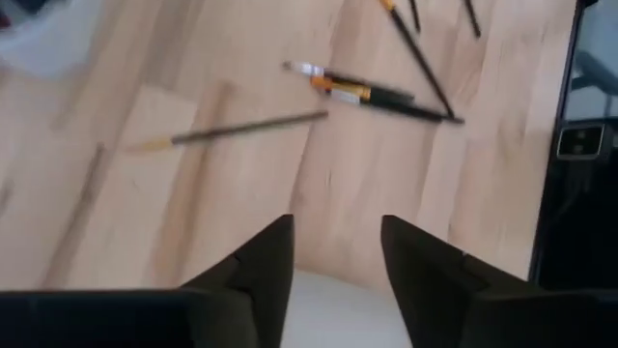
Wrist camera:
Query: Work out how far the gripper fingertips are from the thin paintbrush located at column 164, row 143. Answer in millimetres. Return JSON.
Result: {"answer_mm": 174}
